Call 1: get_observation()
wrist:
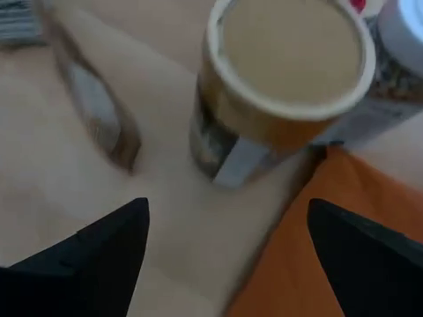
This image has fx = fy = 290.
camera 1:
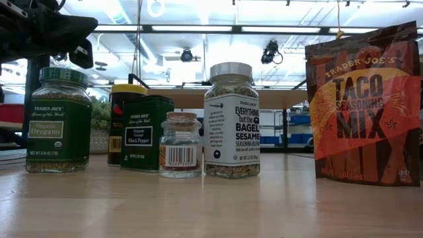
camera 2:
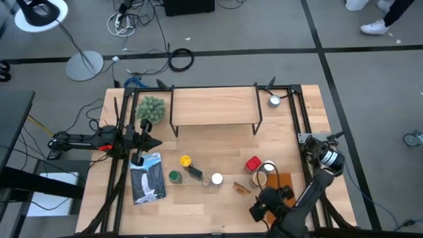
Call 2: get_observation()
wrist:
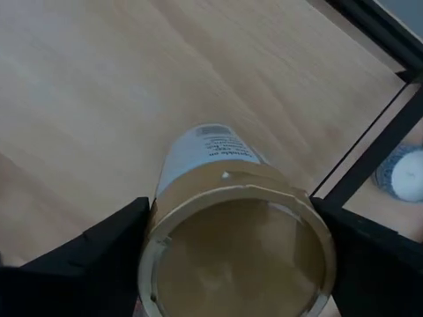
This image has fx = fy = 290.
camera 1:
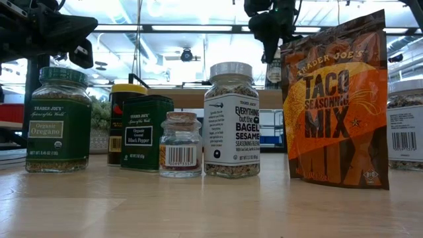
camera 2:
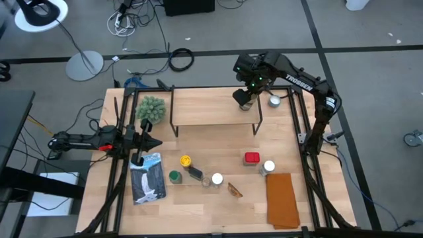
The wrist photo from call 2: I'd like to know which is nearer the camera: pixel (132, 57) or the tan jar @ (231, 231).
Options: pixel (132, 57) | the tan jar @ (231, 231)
the tan jar @ (231, 231)
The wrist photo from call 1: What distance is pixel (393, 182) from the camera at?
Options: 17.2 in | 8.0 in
8.0 in
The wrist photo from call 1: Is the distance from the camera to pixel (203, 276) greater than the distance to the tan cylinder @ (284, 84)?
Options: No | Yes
Yes
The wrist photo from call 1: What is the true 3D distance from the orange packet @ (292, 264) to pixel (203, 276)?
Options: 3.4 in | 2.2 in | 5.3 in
2.2 in
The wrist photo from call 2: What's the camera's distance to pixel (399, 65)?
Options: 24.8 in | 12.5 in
12.5 in
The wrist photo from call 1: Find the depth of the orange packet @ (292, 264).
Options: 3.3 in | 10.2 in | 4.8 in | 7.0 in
7.0 in
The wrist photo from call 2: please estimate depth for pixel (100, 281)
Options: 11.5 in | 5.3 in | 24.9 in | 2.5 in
2.5 in
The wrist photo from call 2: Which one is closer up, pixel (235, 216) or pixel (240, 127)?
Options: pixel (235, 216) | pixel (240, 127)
pixel (235, 216)
